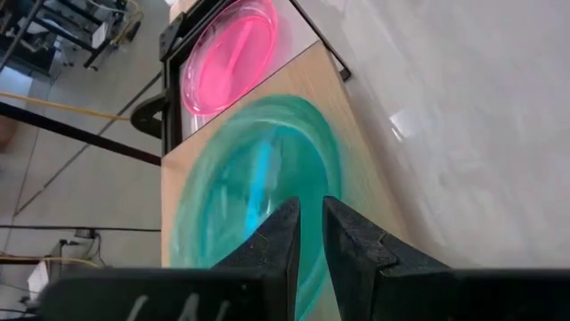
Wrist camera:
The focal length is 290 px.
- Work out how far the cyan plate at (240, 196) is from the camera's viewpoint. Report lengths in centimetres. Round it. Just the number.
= 22
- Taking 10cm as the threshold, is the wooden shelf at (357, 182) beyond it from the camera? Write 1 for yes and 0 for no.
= 1
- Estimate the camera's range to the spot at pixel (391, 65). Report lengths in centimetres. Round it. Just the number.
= 23
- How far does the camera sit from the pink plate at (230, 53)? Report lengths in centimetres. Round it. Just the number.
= 36
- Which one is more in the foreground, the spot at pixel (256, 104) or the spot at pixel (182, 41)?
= spot at pixel (256, 104)
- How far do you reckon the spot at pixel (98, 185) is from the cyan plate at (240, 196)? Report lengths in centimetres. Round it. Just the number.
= 283
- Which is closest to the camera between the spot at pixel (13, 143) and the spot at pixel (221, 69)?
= spot at pixel (221, 69)
